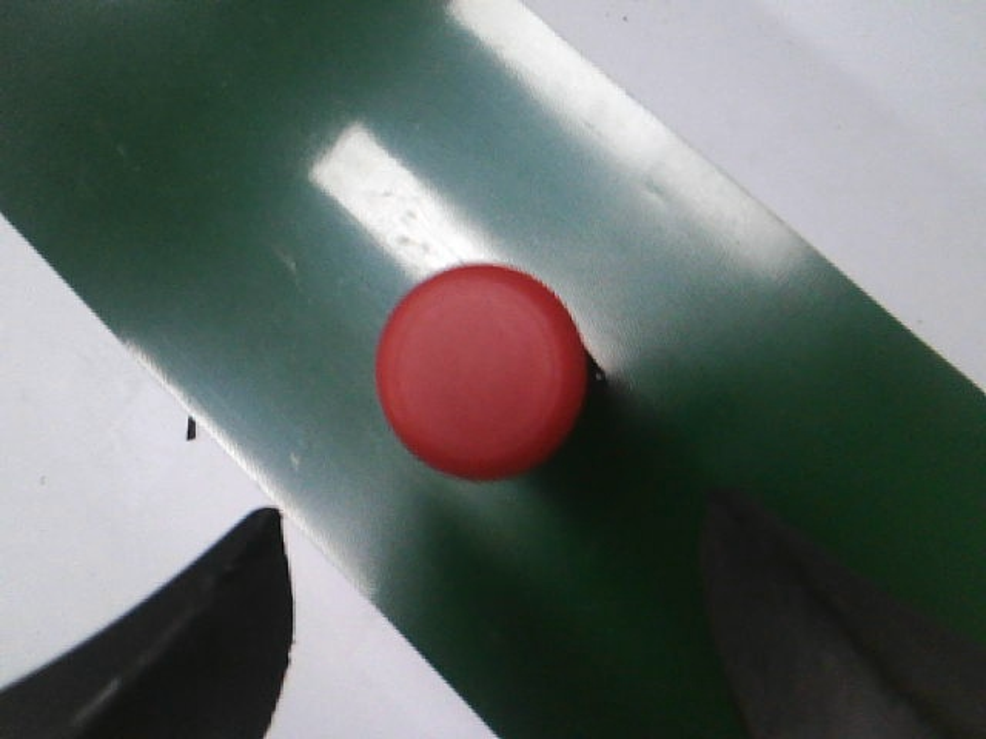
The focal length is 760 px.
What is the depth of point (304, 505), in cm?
21.0
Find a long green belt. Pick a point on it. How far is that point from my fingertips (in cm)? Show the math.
Where the fingertips would meet: at (507, 559), depth ≈ 11.7 cm
Long green belt: at (238, 173), depth ≈ 22.0 cm
Ahead = object depth - fingertip depth = 22.0 - 11.7 = 10.3 cm
Right of the fingertips ≈ -7.5 cm
Down from the fingertips ≈ -8.3 cm
Distance = sqrt(ahead^2 + right^2 + down^2) = sqrt(10.3^2 + (-7.5)^2 + (-8.3)^2) = 15.2 cm
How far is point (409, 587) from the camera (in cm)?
20.4
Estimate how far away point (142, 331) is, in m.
0.22
